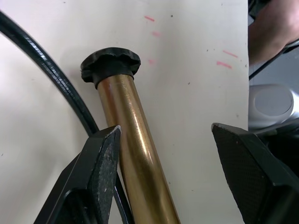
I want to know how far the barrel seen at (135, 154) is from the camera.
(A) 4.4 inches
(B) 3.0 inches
(A)
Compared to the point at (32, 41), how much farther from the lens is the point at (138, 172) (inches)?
0.8 inches
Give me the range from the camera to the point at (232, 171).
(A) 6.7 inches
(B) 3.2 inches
(B)
